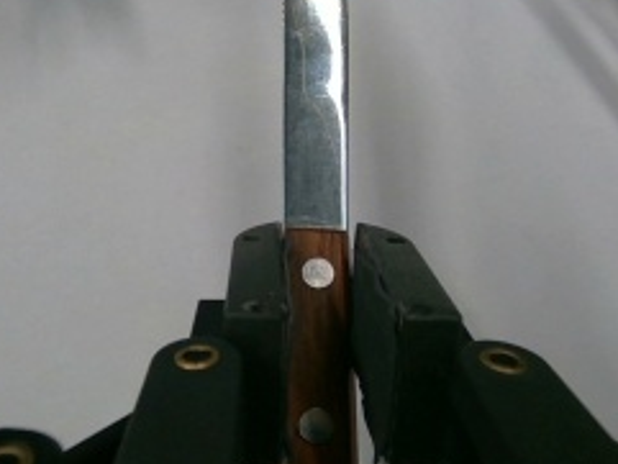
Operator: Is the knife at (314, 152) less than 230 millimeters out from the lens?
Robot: yes
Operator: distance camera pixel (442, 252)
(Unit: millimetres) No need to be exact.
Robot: 160 millimeters
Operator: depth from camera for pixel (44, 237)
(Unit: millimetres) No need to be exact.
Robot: 168 millimeters
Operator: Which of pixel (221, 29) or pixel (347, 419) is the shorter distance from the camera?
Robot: pixel (347, 419)
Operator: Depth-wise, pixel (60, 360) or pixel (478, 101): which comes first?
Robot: pixel (60, 360)
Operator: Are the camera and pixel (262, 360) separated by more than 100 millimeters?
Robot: no
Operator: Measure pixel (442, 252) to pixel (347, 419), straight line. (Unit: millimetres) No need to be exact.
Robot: 88 millimeters
